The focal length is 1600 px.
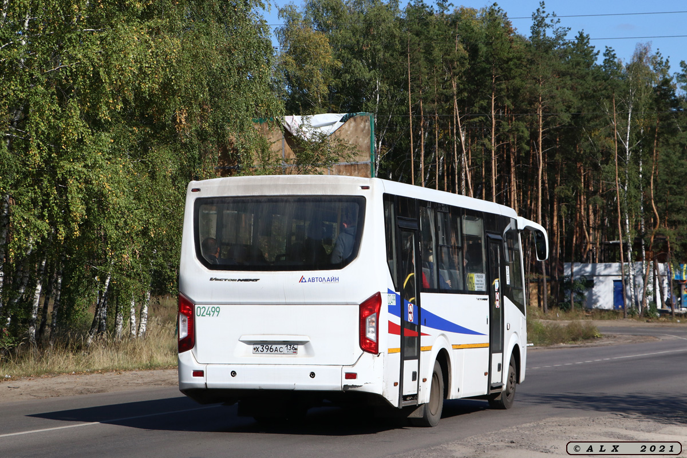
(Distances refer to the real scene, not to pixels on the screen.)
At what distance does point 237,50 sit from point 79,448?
34347 millimetres

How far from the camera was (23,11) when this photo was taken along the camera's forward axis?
3194cm

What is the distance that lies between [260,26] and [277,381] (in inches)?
1437

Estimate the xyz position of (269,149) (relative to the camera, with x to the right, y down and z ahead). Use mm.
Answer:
(-2585, -2786, 56281)

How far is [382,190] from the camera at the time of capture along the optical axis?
1864 cm

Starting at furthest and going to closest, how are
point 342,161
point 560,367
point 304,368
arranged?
point 342,161 > point 560,367 > point 304,368

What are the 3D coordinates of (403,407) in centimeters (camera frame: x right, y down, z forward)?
(76, 224, 2003)

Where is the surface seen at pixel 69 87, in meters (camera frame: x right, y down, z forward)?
(-5.93, -3.05, 34.66)

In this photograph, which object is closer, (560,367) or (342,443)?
(342,443)

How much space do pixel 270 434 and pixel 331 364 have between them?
2113 mm

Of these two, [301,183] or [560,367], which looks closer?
[301,183]

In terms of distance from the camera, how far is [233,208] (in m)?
19.2

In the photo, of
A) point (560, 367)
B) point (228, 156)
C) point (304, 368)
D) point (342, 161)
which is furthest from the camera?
point (342, 161)

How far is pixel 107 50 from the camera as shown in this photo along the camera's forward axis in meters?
32.6

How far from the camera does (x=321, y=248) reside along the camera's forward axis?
1830 cm

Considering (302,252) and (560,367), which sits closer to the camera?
(302,252)

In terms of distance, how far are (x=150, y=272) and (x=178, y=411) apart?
21.5 meters

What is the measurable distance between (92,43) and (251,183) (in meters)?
14.0

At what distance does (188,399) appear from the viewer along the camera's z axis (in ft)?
91.9

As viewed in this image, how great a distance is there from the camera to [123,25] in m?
34.1

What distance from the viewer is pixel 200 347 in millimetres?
18578

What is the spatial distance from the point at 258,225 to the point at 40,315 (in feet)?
98.6

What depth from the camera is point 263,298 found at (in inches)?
720
